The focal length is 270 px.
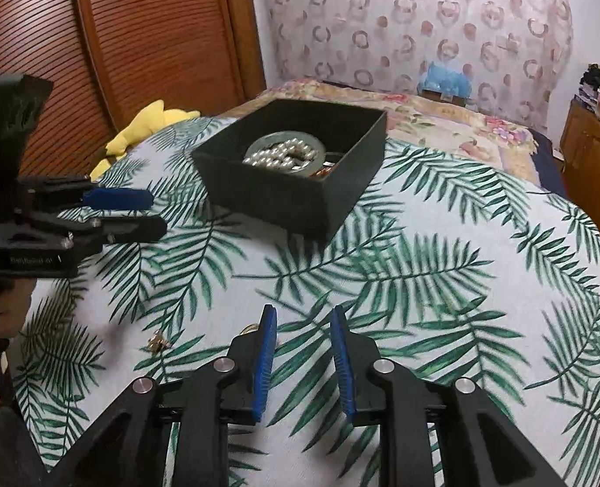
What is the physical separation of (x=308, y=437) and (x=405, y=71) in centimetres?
211.3

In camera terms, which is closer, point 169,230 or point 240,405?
point 240,405

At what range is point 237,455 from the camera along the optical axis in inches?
4.21

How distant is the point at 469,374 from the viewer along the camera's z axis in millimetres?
117

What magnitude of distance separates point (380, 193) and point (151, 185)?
0.862 feet

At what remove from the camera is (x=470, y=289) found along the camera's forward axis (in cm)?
15.3

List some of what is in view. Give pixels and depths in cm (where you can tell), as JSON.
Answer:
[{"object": "yellow plush toy", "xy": [148, 126], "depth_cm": 60.3}, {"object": "ring", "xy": [250, 329]}, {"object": "slatted wooden door", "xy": [130, 41]}, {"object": "pale green bangle", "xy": [287, 152]}, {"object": "black open box", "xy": [279, 198], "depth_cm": 18.4}]

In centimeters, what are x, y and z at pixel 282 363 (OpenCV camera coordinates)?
(-1.0, 6.7, 14.1)

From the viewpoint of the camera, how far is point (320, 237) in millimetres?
190

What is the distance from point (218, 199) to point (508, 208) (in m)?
0.270

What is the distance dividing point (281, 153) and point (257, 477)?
0.248 metres

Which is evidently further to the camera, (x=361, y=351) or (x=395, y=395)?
(x=361, y=351)

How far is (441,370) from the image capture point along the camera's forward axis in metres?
0.123

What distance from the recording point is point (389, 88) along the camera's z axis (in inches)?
67.27

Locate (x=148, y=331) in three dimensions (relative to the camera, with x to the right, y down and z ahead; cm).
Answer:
(-10.8, 6.2, 16.2)

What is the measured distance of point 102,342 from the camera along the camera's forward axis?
158 mm

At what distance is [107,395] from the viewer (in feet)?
0.426
